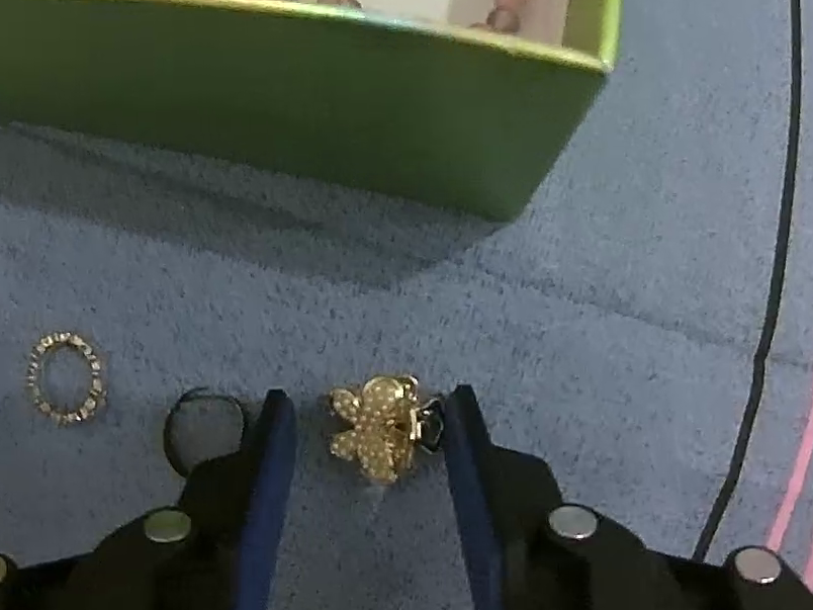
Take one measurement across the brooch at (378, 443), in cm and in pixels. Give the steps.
True span ≈ 2.4 cm
Endpoints: (378, 375), (378, 486)
Span in pixels = 486 - 375 = 111 px
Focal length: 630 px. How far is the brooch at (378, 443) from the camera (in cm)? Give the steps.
Distance from the camera = focal length · true span / span in pixels = 630 · 2.4 / 111 = 13.6 cm
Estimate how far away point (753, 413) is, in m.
0.12
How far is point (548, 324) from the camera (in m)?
0.13
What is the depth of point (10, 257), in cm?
14.5
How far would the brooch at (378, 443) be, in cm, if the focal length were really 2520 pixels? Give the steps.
Distance from the camera = focal length · true span / span in pixels = 2520 · 2.4 / 111 = 54.5 cm
